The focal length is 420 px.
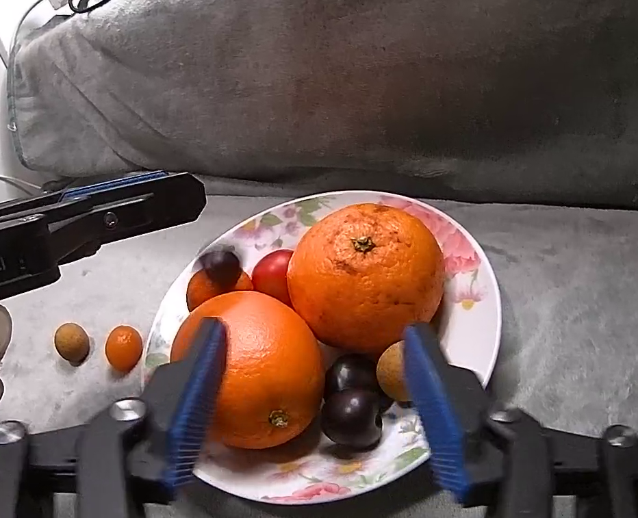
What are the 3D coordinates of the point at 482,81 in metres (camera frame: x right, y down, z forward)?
(0.087, -0.092, 0.197)

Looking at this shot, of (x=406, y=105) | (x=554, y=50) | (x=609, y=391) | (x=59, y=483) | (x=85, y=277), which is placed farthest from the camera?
(x=85, y=277)

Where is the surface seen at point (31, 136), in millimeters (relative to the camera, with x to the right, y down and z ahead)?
(-342, -138, 399)

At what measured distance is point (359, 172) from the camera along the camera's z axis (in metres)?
0.28

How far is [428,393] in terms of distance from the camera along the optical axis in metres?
0.09

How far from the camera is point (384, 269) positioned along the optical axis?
0.550ft

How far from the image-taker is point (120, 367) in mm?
235

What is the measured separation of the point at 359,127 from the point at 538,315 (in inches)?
5.92

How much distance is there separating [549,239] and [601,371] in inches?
3.46

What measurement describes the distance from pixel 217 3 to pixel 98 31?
0.13 m

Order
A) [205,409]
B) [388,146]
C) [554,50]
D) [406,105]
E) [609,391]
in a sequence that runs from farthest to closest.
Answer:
[388,146] > [406,105] > [554,50] > [609,391] > [205,409]

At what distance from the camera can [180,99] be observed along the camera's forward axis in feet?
0.96

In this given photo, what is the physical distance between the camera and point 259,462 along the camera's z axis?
15.8cm

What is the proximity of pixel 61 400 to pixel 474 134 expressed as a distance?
31.2cm

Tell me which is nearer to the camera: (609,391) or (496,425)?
(496,425)

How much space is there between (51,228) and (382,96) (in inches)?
7.33

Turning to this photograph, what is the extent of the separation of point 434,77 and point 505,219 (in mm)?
95

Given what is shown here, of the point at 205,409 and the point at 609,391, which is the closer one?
the point at 205,409

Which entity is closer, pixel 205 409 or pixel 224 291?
pixel 205 409

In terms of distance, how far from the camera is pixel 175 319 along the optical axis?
0.741 ft

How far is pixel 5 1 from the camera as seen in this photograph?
1.165ft

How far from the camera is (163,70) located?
0.27 m

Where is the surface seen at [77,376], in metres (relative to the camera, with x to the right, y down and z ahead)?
(-0.164, 0.084, 0.248)
